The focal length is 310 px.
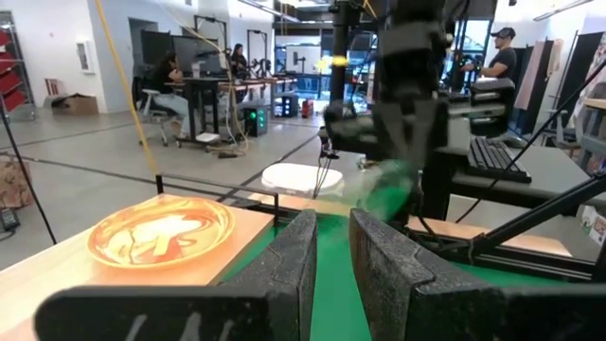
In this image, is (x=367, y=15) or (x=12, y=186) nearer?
(x=367, y=15)

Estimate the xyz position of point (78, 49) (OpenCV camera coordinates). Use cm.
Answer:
(-370.3, -201.2, 493.5)

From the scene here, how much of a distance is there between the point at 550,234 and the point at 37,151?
4666 millimetres

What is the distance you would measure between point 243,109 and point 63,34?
338.8 cm

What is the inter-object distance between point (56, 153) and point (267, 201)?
151.41 inches

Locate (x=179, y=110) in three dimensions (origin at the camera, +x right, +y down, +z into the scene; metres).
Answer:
(-1.622, -0.810, 3.929)

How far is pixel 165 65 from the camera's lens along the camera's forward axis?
379.2 centimetres

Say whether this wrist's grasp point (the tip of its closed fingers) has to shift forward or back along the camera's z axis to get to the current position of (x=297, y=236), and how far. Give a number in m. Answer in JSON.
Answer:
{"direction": "back", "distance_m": 0.029}

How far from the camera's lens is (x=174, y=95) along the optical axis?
153.01 inches

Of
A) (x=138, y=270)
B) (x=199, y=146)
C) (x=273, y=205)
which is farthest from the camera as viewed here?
(x=199, y=146)

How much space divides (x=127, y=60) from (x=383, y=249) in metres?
6.01

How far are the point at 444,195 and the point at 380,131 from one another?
660 mm

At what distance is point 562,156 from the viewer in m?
1.06

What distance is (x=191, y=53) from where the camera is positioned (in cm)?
371.8

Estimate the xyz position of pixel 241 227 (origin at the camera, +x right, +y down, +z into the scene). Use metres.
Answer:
(-0.081, 0.069, 0.389)

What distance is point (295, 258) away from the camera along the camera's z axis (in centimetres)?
7.0

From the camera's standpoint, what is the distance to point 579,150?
2645 mm

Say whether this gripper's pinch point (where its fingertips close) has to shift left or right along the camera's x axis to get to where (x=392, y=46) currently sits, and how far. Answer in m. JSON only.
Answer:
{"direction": "right", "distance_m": 0.073}

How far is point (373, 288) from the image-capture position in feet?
0.26

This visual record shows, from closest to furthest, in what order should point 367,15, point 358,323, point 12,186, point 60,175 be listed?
point 358,323 → point 367,15 → point 12,186 → point 60,175

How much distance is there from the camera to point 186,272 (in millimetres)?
300

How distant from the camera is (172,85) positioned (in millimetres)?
3784

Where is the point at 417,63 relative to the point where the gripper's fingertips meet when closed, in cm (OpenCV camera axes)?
(9.9, -12.6, 18.8)

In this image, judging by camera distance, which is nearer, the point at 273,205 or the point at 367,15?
the point at 273,205

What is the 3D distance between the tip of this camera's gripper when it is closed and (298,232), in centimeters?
2.9

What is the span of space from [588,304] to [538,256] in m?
0.70

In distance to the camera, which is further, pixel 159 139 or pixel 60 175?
pixel 159 139
